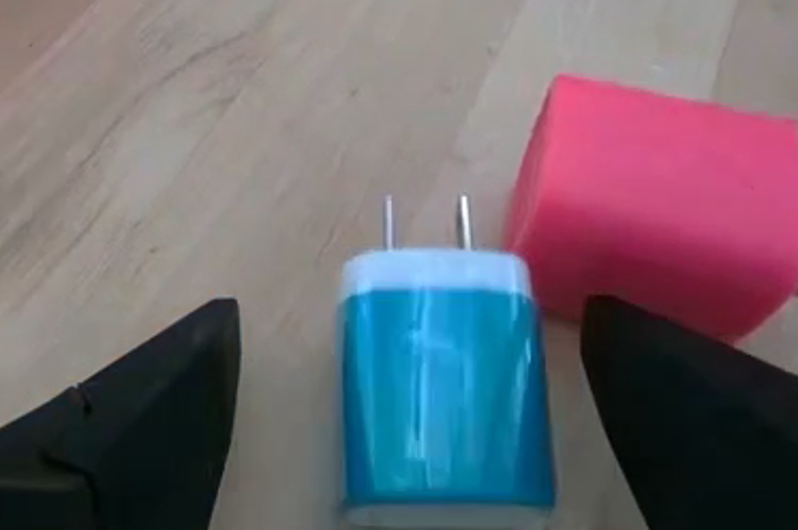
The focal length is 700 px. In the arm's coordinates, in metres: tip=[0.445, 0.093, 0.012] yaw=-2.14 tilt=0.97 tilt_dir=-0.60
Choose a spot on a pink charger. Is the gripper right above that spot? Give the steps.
Pink charger: at (662, 221)
Spot straight below the gripper: (409, 320)
Offset right in the picture ≈ 0.035 m
Offset up in the picture ≈ 0.008 m
Picture right, in the arm's axes = (cos(yaw), sin(yaw)) = (cos(-2.14), sin(-2.14)) = (-0.539, -0.842)
Picture up, in the arm's axes = (-sin(yaw), cos(yaw)) = (0.842, -0.539)
Move = offset right × picture right + offset up × picture up = 0.035 × (-0.539, -0.842) + 0.008 × (0.842, -0.539) = (-0.012, -0.034) m
Target = tip + move = (0.445, 0.093) + (-0.012, -0.034) = (0.433, 0.059) m
Length of the move = √((-0.012)² + (-0.034)²) = 0.036 m
Lined up (within 0.02 m)? 0.036 ≥ 0.02, so no
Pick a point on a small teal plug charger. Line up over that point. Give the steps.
Small teal plug charger: at (441, 351)
Spot straight below the gripper: (409, 320)
Offset right in the picture ≈ 0.002 m
Offset up in the picture ≈ -0.011 m
Picture right, in the arm's axes = (cos(yaw), sin(yaw)) = (cos(-2.14), sin(-2.14)) = (-0.539, -0.842)
Picture up, in the arm's axes = (-sin(yaw), cos(yaw)) = (0.842, -0.539)
Move = offset right × picture right + offset up × picture up = 0.002 × (-0.539, -0.842) + (-0.011) × (0.842, -0.539) = (-0.010, 0.004) m
Target = tip + move = (0.445, 0.093) + (-0.010, 0.004) = (0.435, 0.097) m
Length of the move = √((-0.010)² + 0.004²) = 0.011 m
Lined up already (within 0.02 m)? 0.011 < 0.02, so yes
